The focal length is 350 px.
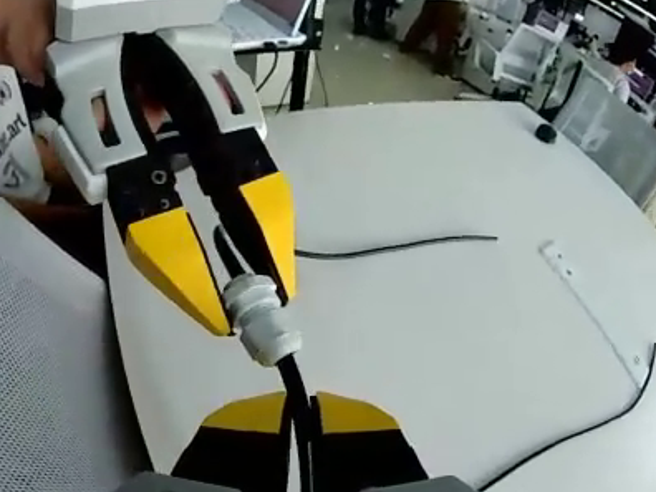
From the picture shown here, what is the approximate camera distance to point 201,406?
26.8cm

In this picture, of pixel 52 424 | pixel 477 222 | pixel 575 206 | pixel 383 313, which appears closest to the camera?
pixel 52 424

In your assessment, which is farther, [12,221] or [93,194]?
[12,221]

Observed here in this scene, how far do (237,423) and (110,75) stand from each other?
13.1 cm

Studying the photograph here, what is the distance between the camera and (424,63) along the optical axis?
11.460 ft

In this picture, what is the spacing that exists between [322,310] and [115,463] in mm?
253

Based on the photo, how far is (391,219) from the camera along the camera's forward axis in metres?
0.470

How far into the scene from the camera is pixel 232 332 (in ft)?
0.408

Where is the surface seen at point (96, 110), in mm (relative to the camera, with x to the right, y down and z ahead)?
(-87, -51, 105)

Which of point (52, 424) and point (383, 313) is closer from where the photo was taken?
point (52, 424)

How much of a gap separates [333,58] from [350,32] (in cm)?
124.4

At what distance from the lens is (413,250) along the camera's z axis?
1.439ft

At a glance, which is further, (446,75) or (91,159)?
(446,75)

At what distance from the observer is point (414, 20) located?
10.635ft

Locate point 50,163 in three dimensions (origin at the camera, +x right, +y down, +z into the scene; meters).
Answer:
(-0.669, -0.194, 0.639)

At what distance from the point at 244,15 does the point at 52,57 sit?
0.615m

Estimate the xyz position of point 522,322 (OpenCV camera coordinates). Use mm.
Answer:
(249, 99, 392)

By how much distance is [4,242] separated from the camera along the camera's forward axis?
0.632 ft

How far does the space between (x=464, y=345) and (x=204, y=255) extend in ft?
1.080

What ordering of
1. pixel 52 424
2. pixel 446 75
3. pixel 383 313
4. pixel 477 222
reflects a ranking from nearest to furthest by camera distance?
1. pixel 52 424
2. pixel 383 313
3. pixel 477 222
4. pixel 446 75

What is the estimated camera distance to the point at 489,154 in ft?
2.172

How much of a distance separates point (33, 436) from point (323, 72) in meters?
3.099

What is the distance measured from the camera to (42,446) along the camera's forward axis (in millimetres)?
158
